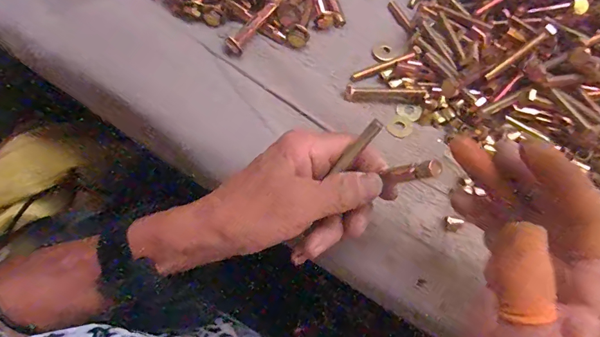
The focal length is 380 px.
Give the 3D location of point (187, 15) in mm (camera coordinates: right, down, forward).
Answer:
(-96, -133, 330)

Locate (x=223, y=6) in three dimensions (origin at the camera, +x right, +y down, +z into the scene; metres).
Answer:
(-0.065, -0.141, 0.329)

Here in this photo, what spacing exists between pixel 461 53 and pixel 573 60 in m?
0.082

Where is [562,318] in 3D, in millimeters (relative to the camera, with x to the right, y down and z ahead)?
(111, 63, 159)

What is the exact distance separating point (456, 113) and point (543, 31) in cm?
9.0

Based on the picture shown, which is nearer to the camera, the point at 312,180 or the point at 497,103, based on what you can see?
the point at 312,180

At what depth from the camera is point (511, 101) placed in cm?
29.0

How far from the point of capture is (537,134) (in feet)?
0.944

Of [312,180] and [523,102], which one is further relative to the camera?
[523,102]

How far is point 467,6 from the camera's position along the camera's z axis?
0.332m

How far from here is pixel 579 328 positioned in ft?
0.501

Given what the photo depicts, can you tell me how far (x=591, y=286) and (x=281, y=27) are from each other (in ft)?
0.910

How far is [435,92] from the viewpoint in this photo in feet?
0.992

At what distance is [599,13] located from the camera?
11.35 inches

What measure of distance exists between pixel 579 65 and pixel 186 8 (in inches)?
12.60

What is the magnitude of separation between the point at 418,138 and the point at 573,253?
0.483ft

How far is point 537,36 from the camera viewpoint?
0.286m

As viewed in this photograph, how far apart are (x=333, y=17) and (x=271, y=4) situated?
0.180 feet

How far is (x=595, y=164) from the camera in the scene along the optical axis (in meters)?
0.274

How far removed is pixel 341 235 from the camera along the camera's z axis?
0.244m
